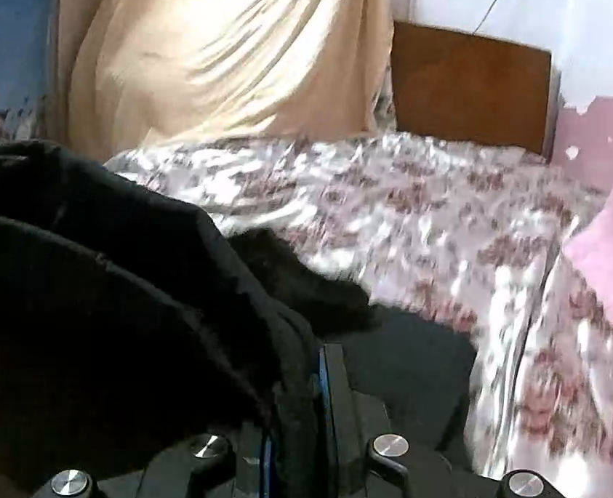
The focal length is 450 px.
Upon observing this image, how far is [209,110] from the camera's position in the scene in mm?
1409

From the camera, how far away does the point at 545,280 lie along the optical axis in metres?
0.672

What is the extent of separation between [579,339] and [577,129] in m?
1.292

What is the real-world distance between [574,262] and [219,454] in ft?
2.759

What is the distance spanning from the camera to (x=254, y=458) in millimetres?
78

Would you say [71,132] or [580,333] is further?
[71,132]

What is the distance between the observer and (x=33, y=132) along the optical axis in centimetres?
122.8

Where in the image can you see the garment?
(398, 357)

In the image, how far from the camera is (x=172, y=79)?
1.386m

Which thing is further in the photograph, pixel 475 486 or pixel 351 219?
pixel 351 219

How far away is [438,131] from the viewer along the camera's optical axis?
1.761 metres

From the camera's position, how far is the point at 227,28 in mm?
1460

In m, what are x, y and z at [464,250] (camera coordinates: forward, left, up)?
(0.823, -0.301, -0.003)

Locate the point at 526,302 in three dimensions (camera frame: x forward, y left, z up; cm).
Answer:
(60.6, -32.4, -7.9)

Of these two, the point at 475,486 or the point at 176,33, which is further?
the point at 176,33

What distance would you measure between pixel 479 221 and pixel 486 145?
0.948 m

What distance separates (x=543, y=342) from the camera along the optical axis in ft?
1.693

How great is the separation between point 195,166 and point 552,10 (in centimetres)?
167.2
